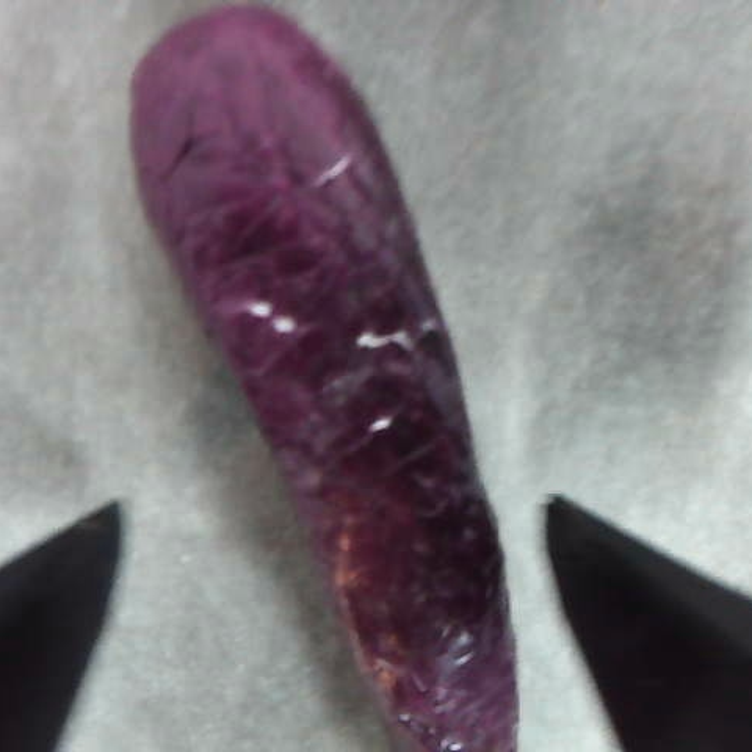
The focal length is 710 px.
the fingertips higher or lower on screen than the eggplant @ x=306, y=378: Lower.
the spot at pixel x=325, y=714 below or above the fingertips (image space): Below.
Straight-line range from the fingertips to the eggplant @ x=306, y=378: 3.8 centimetres.
